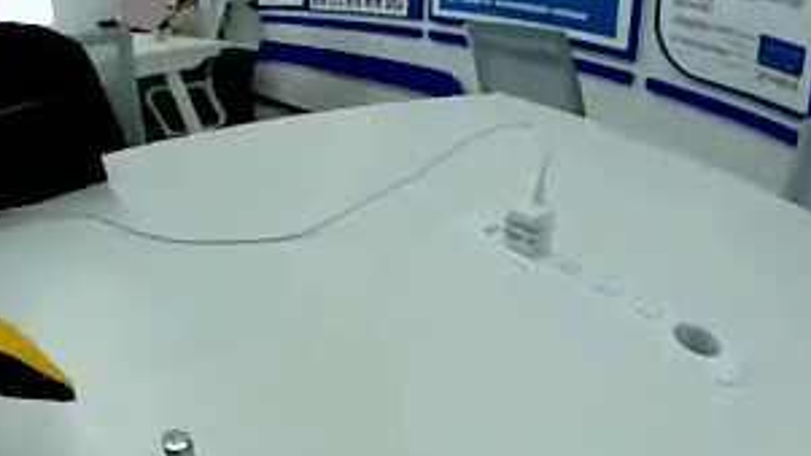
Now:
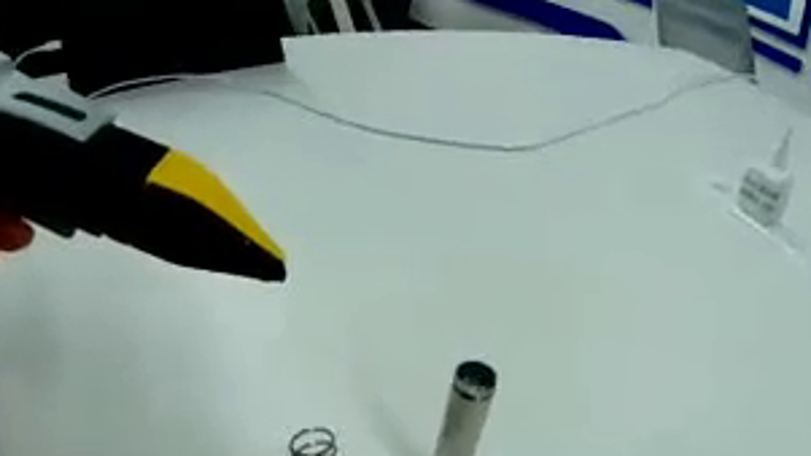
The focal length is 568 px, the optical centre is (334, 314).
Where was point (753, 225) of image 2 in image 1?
[520, 260]
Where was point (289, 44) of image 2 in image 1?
[111, 161]
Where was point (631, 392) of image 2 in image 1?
[362, 431]
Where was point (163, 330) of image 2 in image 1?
[6, 434]
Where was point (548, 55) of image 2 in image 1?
[339, 133]
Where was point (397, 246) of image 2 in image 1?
[179, 343]
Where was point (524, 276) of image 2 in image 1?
[280, 351]
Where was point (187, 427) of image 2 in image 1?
out of view
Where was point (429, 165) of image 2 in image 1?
[215, 266]
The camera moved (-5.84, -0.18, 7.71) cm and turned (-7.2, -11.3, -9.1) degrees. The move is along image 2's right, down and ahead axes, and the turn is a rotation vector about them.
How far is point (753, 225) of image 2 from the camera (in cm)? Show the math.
Same point in image 1: (520, 260)
Lens distortion: too large to triangulate
Depth by eye ≈ 33.1 cm
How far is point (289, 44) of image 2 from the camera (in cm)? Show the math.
Same point in image 1: (111, 161)
Lens distortion: too large to triangulate
Depth by eye ≈ 62.7 cm
